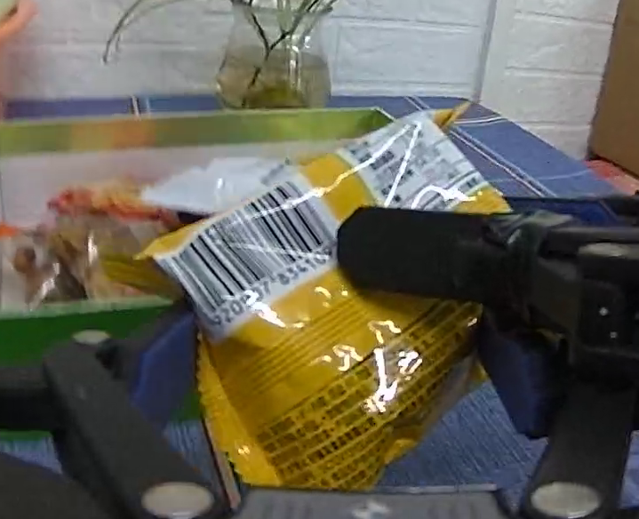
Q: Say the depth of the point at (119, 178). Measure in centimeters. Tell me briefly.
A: From the lens, the point at (119, 178) is about 43 cm away.
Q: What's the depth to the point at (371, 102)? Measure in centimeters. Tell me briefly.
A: The z-distance from the camera to the point at (371, 102) is 73 cm.
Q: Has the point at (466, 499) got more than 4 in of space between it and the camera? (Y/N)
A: N
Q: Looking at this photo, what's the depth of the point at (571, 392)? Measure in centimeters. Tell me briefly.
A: In this image, the depth of the point at (571, 392) is roughly 9 cm.
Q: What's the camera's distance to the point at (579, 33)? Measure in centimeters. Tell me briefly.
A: The point at (579, 33) appears at a camera distance of 80 cm.
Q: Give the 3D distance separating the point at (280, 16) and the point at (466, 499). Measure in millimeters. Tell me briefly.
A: The Euclidean distance from the point at (280, 16) to the point at (466, 499) measures 567 mm.
